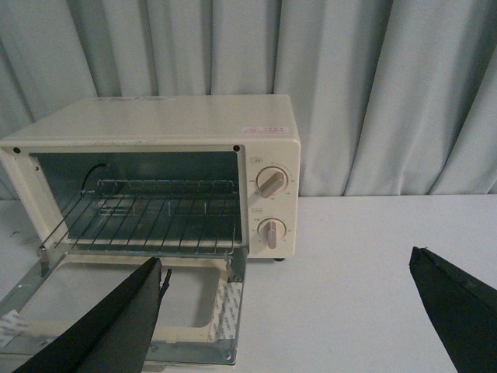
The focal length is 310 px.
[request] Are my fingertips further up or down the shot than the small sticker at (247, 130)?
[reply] down
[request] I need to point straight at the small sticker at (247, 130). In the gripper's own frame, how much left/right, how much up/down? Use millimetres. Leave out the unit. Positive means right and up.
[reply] -11, -47
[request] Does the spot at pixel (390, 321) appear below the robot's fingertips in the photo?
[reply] yes
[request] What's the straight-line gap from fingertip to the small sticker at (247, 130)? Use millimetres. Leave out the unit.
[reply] 267
